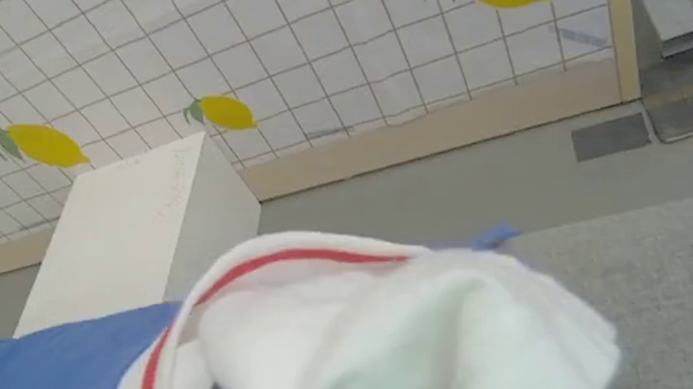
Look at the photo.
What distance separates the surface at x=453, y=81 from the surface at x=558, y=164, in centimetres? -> 14.5
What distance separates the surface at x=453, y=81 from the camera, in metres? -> 0.776
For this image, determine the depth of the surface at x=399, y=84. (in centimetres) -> 78.1
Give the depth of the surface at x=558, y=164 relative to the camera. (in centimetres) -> 76.5
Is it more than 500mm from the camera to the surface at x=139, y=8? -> Yes.
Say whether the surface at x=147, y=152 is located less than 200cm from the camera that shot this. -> Yes.
